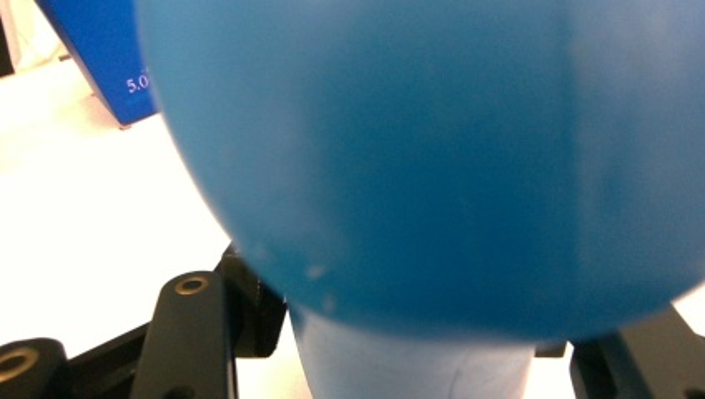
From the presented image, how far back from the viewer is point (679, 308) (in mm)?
161

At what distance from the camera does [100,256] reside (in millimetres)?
208

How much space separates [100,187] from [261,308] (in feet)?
0.77

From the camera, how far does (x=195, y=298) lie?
0.07 metres

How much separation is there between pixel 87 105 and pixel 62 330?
260mm

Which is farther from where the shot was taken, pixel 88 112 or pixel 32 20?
pixel 32 20

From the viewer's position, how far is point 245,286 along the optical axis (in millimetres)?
85

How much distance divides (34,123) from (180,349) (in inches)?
15.29

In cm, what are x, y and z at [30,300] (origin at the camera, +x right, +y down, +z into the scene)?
(-17.1, 5.4, 19.1)

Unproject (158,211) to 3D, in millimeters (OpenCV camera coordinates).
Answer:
(-124, 8, 232)

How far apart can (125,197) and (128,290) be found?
0.270 ft

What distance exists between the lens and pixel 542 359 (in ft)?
0.49

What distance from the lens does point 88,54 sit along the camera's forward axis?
10.75 inches

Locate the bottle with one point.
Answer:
(433, 167)

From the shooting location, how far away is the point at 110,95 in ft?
0.96

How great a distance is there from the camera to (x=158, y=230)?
0.22 meters

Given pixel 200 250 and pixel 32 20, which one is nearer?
pixel 200 250

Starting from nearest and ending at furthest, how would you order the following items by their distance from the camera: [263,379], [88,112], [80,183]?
[263,379], [80,183], [88,112]
